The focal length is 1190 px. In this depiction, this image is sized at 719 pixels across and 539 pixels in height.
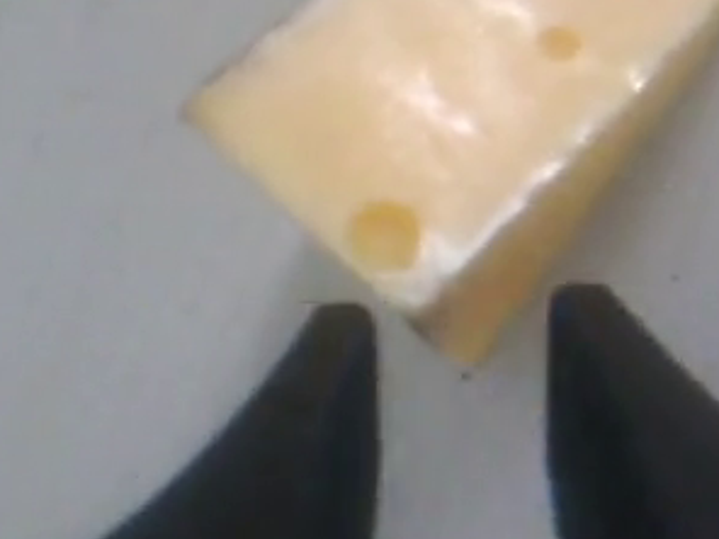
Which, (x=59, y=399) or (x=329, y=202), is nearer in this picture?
(x=329, y=202)

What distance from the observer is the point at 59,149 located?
190mm

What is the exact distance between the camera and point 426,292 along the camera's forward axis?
110 millimetres

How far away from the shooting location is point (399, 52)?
118mm

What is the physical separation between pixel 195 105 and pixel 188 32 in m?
0.063

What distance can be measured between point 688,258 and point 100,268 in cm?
9.0

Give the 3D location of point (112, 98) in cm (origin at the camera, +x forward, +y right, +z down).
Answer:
(18.5, -3.8, -2.6)

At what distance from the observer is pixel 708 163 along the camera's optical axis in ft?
0.475

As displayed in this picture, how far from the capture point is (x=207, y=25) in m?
0.177

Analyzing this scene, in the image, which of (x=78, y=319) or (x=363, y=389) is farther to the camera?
(x=78, y=319)

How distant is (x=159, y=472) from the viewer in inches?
7.22

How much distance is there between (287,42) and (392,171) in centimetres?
1.8

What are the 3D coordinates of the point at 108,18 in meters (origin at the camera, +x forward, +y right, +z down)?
(0.186, -0.039, -0.039)

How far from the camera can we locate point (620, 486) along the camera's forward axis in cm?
8.9

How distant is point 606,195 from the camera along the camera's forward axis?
0.150 m

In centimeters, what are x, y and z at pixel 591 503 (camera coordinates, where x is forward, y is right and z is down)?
(8.4, 1.6, 1.6)

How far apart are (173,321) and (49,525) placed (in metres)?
0.038

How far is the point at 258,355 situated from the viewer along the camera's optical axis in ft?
0.574

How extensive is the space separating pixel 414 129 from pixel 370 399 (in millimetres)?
28
